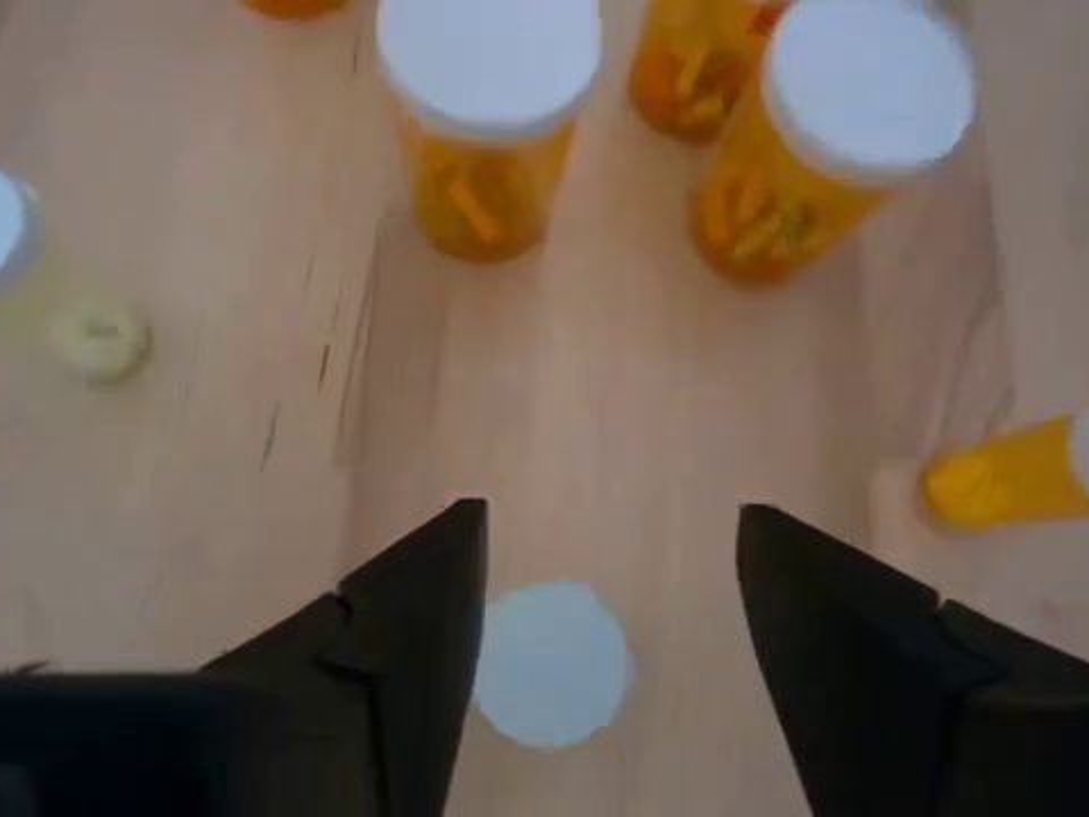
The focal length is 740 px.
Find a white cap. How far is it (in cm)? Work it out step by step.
Location: (867, 91)
Edges: (763, 93), (974, 93)
Span in pixels = 974 - 763 = 211 px
Actual span ≈ 4.5 cm
Distance from the camera = focal length · actual span / span in pixels = 740 · 4.5 / 211 = 15.8 cm
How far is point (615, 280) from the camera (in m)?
0.21
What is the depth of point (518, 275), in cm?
20.6
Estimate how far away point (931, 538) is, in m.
0.20
